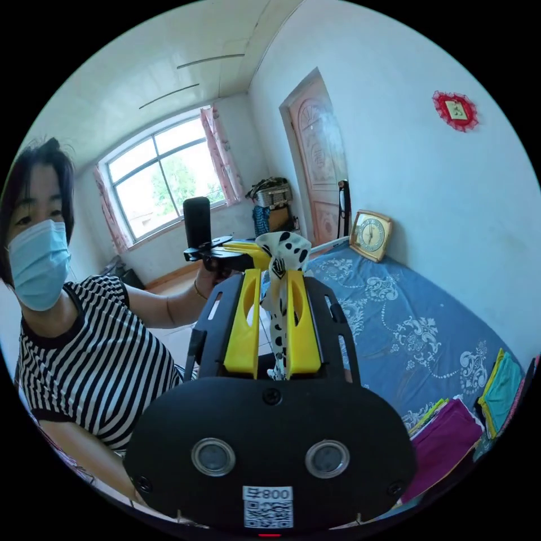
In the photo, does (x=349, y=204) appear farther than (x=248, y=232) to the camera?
No

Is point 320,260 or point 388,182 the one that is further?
point 320,260

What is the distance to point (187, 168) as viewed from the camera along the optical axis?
8.895ft

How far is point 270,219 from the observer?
275.7 centimetres

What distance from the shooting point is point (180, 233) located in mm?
3059

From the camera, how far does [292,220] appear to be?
9.314ft

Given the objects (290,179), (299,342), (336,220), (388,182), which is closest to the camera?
(299,342)

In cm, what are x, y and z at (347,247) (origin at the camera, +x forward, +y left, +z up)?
(142.4, -73.4, 25.9)

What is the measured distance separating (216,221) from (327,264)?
274.1 centimetres

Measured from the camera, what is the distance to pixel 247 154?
8.948 ft

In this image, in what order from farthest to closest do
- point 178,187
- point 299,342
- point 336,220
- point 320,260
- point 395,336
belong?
1. point 178,187
2. point 336,220
3. point 320,260
4. point 395,336
5. point 299,342

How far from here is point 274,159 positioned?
255.4cm

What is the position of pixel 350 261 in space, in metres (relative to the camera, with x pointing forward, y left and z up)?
(1.250, -0.673, 0.111)

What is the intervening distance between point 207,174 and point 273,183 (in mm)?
1632

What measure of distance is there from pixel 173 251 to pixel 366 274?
368.2 centimetres

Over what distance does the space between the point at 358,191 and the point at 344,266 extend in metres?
0.722

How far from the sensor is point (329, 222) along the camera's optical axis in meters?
2.019

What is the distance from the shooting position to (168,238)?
302.1 cm

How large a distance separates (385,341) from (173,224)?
12.720ft

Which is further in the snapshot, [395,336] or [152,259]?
[152,259]

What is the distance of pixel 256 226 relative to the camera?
3269mm

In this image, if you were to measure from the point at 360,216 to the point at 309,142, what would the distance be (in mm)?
1270

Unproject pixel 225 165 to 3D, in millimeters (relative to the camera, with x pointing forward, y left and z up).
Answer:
(2663, 939, 2179)
